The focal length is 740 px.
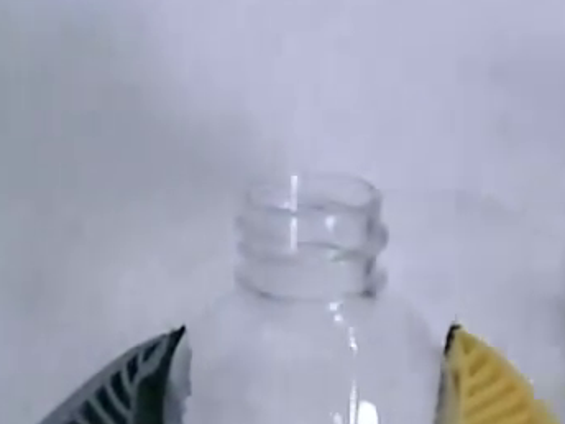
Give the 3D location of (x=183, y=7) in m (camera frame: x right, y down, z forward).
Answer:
(-0.023, -0.047, 0.172)

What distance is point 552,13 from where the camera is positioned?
0.173m

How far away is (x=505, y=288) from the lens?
171 millimetres

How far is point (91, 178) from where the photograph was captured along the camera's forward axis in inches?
6.68

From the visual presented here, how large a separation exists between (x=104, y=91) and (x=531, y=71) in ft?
0.320

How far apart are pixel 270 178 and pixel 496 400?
79mm

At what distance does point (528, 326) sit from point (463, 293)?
0.017 m

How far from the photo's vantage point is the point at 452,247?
0.171m

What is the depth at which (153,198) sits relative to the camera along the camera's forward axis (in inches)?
6.69

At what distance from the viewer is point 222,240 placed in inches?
6.69

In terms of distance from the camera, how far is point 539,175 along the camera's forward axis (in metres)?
0.172

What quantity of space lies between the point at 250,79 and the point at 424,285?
2.44 inches

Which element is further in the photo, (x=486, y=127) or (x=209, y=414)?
(x=486, y=127)

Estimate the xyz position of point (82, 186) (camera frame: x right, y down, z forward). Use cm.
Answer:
(-4.6, -0.6, 17.0)

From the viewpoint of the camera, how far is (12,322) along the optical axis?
0.169 meters

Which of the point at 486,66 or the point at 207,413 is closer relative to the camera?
the point at 207,413

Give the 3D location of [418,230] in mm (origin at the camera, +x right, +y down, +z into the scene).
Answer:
(31, 4, 171)

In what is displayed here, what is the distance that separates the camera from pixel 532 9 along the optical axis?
0.173m

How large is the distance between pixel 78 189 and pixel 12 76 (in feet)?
0.096

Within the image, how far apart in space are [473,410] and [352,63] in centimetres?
9.1

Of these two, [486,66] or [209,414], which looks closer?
[209,414]
